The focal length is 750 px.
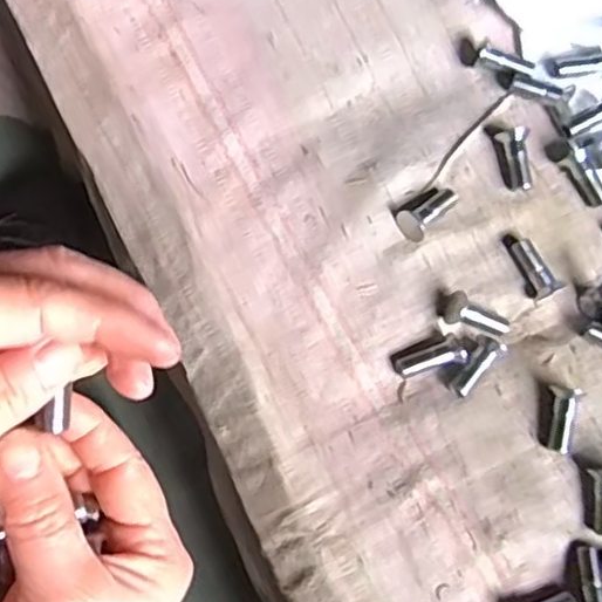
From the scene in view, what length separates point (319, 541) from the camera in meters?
0.389

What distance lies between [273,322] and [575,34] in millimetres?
271

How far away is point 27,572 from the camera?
0.717 feet

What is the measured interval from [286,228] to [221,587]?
38.5cm

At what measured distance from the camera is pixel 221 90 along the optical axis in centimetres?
44.1

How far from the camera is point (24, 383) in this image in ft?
0.730

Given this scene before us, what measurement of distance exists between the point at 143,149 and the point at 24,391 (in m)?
0.231

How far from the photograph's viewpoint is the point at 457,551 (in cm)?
39.7

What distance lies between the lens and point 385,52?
1.536 ft

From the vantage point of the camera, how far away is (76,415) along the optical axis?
25.4cm

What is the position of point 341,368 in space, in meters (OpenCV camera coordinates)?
(0.022, 0.037, 0.413)

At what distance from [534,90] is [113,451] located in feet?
1.124

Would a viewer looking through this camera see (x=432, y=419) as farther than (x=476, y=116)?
No

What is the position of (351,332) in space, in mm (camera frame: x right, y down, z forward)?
(28, 17, 419)

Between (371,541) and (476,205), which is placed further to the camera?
(476,205)

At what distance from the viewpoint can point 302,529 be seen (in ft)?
1.284

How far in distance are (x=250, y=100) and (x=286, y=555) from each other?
0.852 ft

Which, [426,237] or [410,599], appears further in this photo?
[426,237]

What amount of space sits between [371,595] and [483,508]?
7.4 centimetres

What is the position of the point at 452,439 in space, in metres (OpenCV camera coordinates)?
(0.081, 0.075, 0.414)

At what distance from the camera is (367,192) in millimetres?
436
